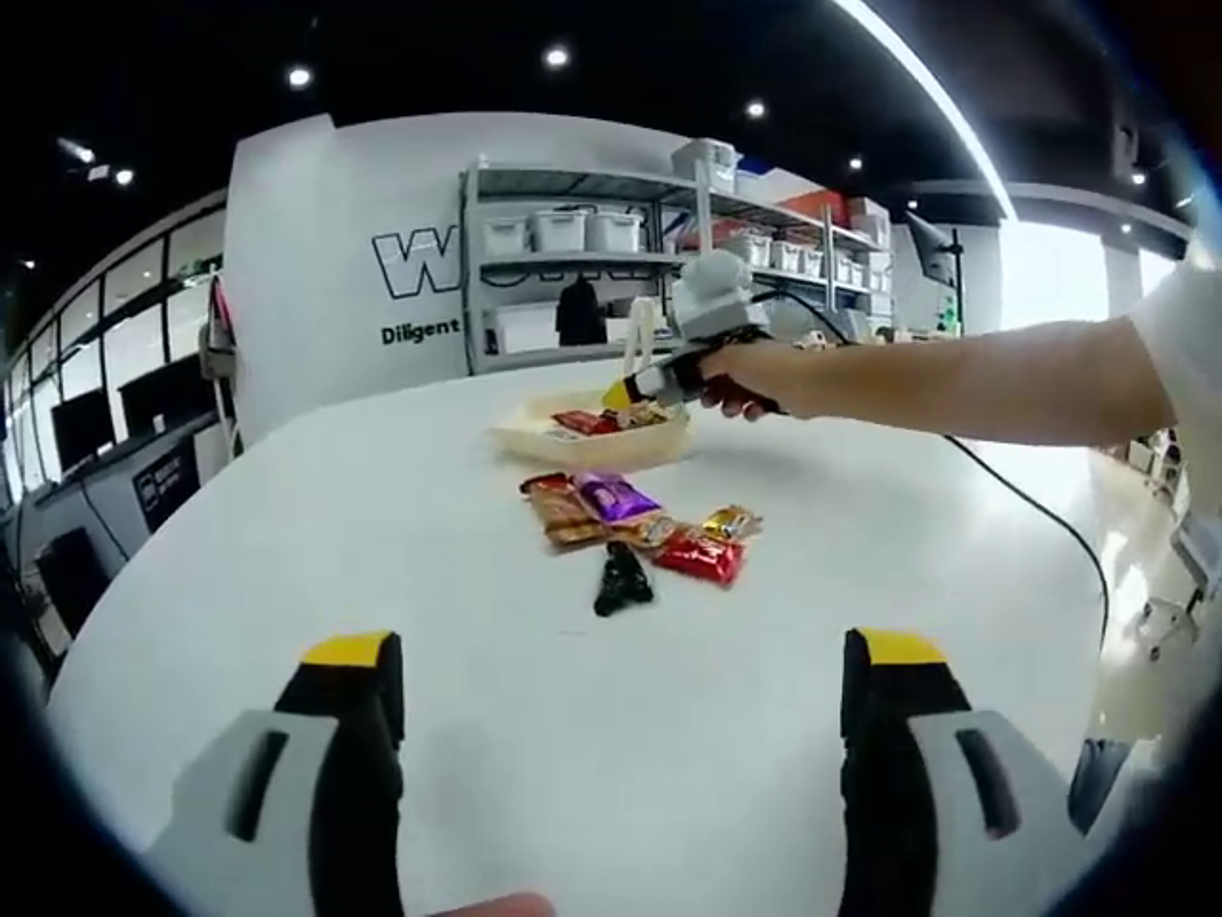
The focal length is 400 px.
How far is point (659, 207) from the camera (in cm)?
270.6
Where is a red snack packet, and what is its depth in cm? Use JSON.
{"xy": [690, 553], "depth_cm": 21.0}
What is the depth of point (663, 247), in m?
2.795
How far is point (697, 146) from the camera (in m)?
2.318
